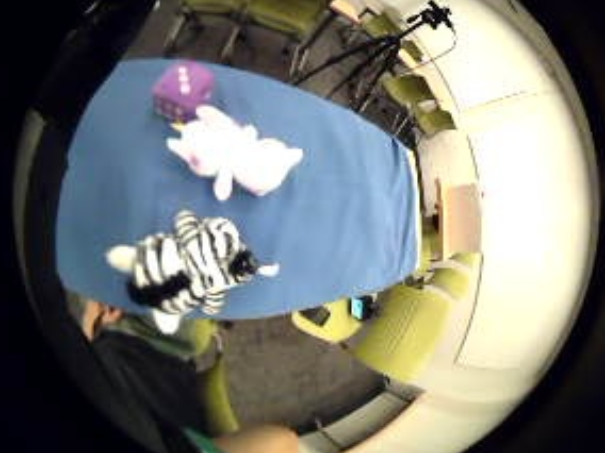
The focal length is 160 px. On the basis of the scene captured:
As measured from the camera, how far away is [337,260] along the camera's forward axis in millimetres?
324

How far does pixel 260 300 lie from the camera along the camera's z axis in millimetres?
250

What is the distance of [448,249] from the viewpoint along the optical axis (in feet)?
2.450

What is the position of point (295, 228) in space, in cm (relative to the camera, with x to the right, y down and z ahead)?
(-1.3, 0.4, 28.2)

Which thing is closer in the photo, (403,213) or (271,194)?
(271,194)

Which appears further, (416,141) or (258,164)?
(416,141)

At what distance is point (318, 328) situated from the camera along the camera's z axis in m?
0.690

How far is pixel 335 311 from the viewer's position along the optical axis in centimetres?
73.4

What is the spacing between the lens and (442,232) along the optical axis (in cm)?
72.2

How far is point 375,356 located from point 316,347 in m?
0.784

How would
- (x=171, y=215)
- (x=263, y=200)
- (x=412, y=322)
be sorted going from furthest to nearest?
(x=412, y=322)
(x=263, y=200)
(x=171, y=215)

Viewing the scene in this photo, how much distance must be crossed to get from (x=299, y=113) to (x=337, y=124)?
0.106 meters

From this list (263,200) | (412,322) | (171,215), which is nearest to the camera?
(171,215)

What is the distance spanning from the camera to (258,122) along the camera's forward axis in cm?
25.4

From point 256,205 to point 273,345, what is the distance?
1.291m

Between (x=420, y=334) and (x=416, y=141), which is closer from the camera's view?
(x=420, y=334)

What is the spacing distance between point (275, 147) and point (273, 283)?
0.693 feet

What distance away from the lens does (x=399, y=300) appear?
0.764 m

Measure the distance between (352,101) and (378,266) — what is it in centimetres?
184.5

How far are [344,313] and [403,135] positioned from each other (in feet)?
8.160

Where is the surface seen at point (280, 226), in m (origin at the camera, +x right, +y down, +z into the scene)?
(-0.038, 0.000, 0.269)

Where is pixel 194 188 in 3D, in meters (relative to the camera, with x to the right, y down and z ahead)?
(-0.156, -0.055, 0.202)

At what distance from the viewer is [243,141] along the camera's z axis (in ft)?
0.587
